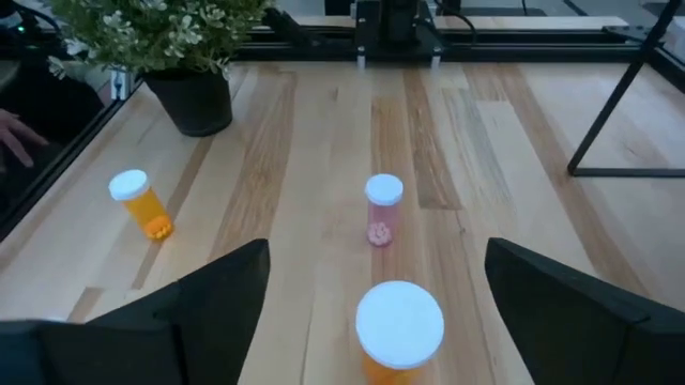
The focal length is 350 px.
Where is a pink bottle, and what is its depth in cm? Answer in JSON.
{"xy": [383, 188], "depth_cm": 25.2}
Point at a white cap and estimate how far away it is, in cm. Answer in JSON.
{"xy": [400, 322], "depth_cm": 17.8}
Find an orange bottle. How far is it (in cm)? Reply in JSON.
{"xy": [132, 191], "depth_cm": 25.7}
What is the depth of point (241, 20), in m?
0.31
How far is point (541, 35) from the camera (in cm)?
53.1
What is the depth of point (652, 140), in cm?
37.9
